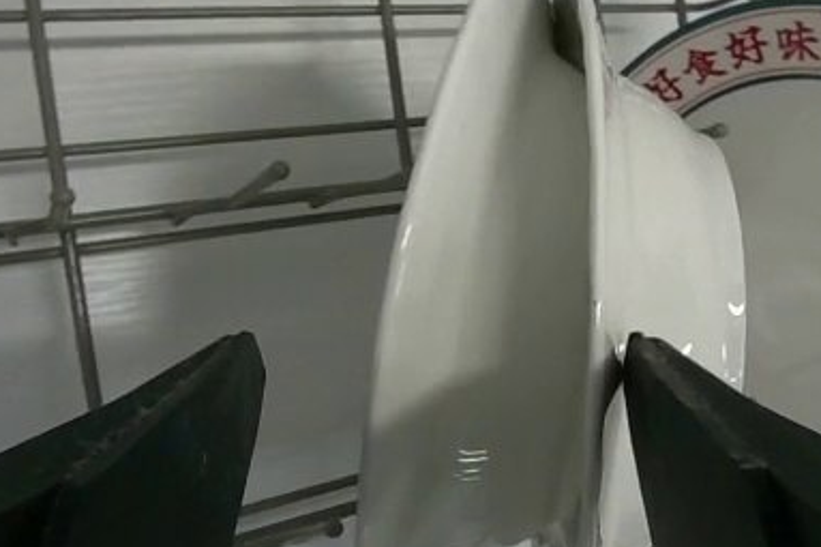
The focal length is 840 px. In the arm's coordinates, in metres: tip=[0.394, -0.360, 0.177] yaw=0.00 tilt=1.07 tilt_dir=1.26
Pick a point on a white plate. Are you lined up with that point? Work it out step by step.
White plate: pixel (483, 335)
Spot straight below the gripper: (437, 353)
Error right in the picture ≈ 0.007 m
Error up in the picture ≈ 0.004 m
Picture right, in the arm's axes = (cos(yaw), sin(yaw)) = (cos(0.00), sin(0.00)) = (1.000, 0.000)
Picture up, in the arm's axes = (-sin(yaw), cos(yaw)) = (0.000, 1.000)
Move = error right × picture right + error up × picture up = 0.007 × (1.000, 0.000) + 0.004 × (0.000, 1.000) = (0.007, 0.004) m
Target = tip + move = (0.394, -0.360) + (0.007, 0.004) = (0.401, -0.356) m
Length of the move = √(0.007² + 0.004²) = 0.008 m
Lined up (within 0.02 m)? 0.008 < 0.02, so yes
